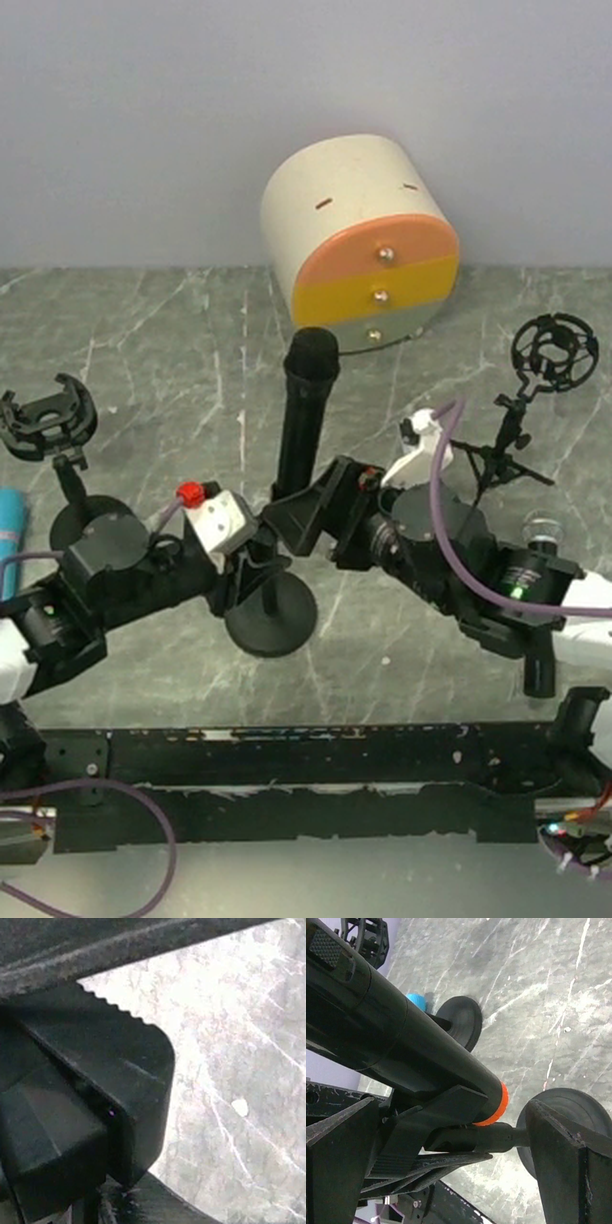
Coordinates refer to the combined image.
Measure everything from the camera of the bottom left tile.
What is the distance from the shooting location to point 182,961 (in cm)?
37.8

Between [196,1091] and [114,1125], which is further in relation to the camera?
[196,1091]

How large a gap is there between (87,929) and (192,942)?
1.3cm

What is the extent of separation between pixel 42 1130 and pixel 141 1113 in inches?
0.56

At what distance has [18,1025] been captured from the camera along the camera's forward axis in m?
0.084

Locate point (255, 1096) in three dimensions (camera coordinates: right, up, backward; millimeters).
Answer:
(57, -14, -340)

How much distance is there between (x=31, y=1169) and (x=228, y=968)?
12.79 inches

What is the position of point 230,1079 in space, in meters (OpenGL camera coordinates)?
(0.043, -0.004, -0.342)

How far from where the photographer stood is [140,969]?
0.369m

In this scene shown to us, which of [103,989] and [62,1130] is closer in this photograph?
[62,1130]

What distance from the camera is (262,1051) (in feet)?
1.165

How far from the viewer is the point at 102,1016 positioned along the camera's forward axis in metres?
0.088

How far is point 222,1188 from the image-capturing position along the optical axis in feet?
1.019

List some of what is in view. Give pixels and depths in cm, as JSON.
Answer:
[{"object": "clip", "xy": [22, 1157], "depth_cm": 7.3}]

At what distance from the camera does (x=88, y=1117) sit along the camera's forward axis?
7.9 cm

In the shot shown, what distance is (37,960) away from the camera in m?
0.068

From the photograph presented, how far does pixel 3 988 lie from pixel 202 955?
325mm

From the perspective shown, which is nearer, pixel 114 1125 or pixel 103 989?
pixel 114 1125
